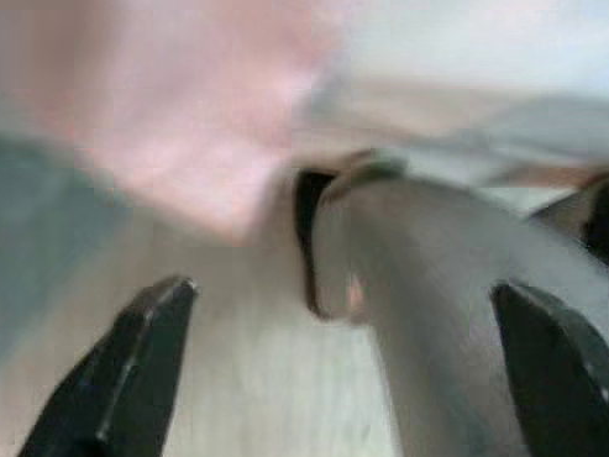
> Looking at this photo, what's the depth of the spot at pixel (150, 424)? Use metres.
0.082 metres
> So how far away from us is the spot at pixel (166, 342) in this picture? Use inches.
3.7 inches
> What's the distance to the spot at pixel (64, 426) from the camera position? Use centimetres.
6.7 centimetres
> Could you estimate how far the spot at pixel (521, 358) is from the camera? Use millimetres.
98 millimetres
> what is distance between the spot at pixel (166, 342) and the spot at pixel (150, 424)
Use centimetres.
1.5 centimetres
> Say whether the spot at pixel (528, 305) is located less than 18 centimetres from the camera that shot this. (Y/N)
Y
